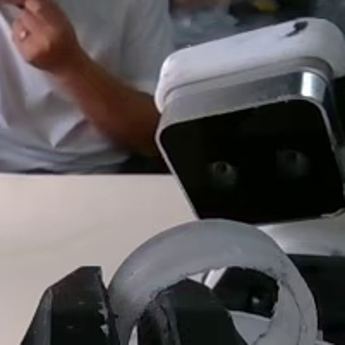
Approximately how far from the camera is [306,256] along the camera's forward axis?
19.2cm

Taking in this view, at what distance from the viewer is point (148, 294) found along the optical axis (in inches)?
3.69

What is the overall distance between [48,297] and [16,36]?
0.849 metres

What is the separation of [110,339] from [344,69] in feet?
0.353

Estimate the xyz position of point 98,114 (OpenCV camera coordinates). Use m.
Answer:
(-0.103, -0.079, 0.941)

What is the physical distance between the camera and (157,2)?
1.002 m

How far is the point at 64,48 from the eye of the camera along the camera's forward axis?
889 mm

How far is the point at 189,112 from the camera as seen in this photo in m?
0.160

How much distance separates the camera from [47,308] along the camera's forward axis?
81 millimetres

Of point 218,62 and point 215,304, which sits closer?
point 215,304

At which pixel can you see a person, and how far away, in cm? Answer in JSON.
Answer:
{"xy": [19, 17], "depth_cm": 88.8}

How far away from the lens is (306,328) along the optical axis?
0.424ft

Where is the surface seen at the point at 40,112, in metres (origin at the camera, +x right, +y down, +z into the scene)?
(-0.189, -0.086, 0.966)

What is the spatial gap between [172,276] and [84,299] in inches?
0.71

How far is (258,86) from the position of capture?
155 mm
